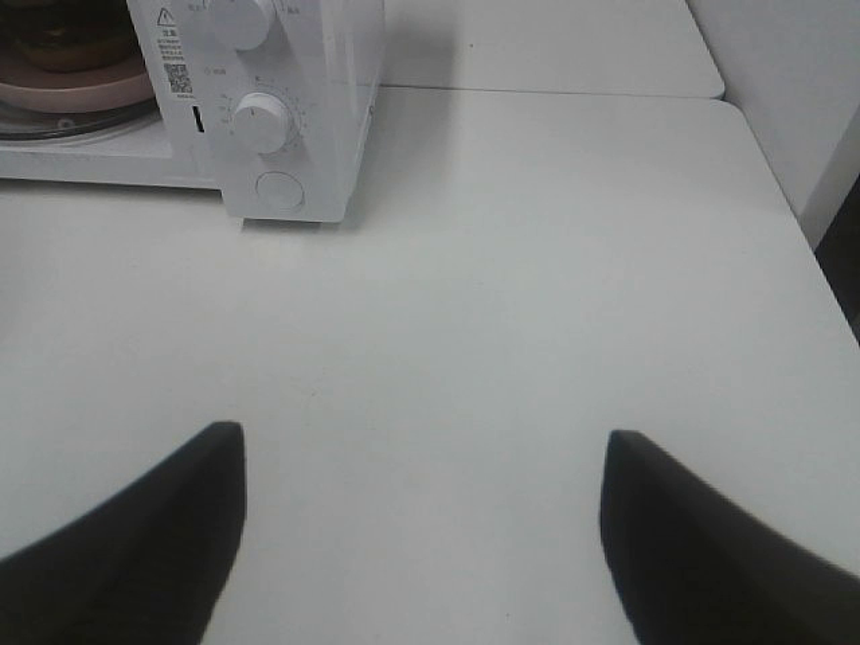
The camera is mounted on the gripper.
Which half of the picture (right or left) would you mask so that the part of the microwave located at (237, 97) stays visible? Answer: Right.
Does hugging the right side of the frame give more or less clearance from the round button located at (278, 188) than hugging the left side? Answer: More.
